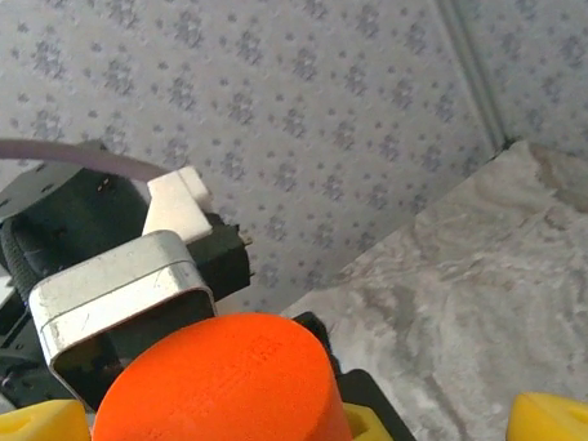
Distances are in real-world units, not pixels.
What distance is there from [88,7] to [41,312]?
0.634 metres

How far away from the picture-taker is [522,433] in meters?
0.087

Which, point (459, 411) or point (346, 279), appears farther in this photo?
point (346, 279)

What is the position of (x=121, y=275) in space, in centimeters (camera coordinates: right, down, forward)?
(-4.3, 1.4, 12.6)

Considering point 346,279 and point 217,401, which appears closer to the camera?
point 217,401

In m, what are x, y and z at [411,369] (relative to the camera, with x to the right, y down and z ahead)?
(0.140, 0.177, 0.595)

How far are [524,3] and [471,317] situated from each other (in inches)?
16.32

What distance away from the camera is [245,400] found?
9.5 centimetres

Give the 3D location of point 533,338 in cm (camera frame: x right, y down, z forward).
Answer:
(26.0, 12.8, 54.3)

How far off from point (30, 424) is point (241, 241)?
7.6 cm

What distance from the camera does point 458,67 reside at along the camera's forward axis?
0.828 meters

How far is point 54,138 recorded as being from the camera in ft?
2.246

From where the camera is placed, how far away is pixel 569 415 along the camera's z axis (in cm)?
7.9

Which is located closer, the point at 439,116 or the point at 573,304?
the point at 573,304

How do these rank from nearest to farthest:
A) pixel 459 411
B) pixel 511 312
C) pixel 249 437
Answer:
pixel 249 437 < pixel 459 411 < pixel 511 312

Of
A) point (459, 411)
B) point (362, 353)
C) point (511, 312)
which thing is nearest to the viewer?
point (459, 411)

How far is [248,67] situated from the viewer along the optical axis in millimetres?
731

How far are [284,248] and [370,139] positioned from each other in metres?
0.229

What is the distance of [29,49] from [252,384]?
68.2 cm

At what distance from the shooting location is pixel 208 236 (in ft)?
0.481

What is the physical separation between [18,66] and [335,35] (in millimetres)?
436

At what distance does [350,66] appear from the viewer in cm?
77.6

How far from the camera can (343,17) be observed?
2.450 feet
